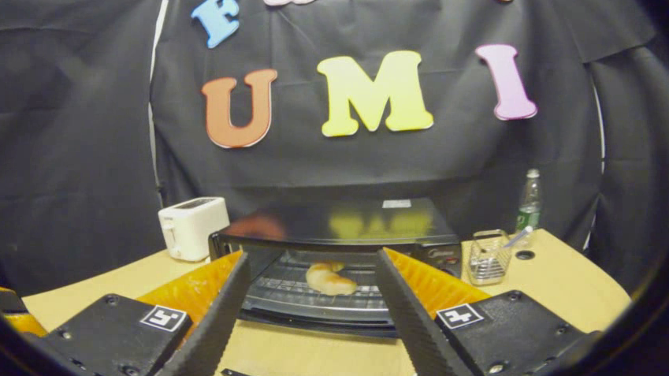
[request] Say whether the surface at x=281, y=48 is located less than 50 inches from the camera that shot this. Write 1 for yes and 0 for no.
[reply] 1
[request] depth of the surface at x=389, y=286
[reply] 5.2 inches.
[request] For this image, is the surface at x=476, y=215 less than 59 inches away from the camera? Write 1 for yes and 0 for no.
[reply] 1
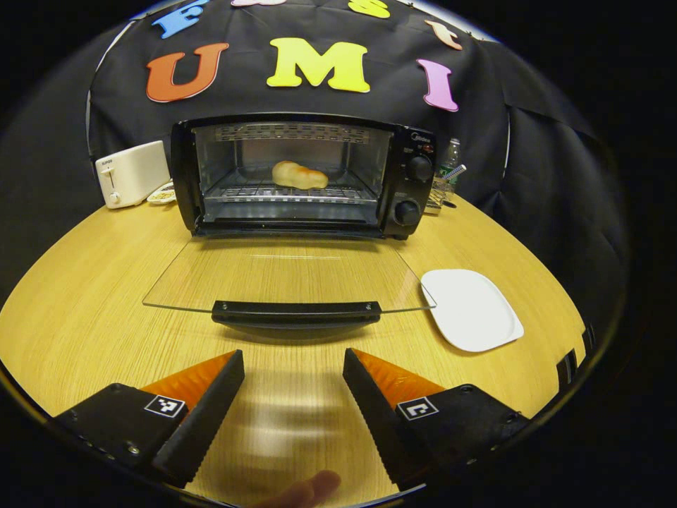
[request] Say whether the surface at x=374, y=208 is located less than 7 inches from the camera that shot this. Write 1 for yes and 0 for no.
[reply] 0
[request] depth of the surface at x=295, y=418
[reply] 4.6 inches.
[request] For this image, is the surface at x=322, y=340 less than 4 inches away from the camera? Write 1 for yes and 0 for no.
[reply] 0
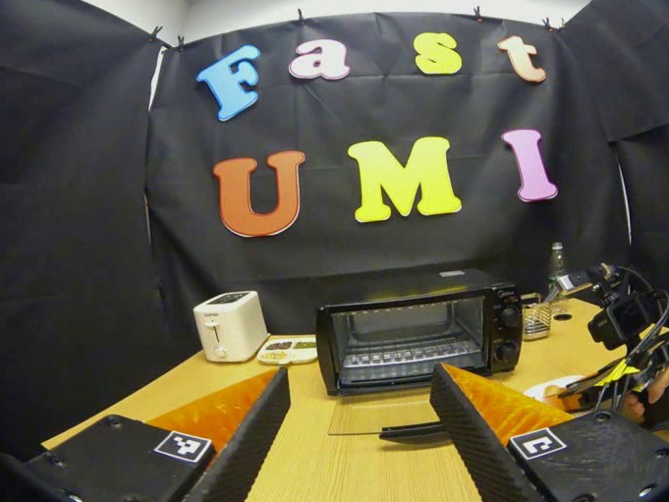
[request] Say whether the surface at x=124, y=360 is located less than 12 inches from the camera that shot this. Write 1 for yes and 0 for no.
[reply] 0
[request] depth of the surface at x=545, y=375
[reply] 15.2 inches.
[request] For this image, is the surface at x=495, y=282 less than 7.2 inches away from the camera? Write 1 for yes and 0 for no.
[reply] 0
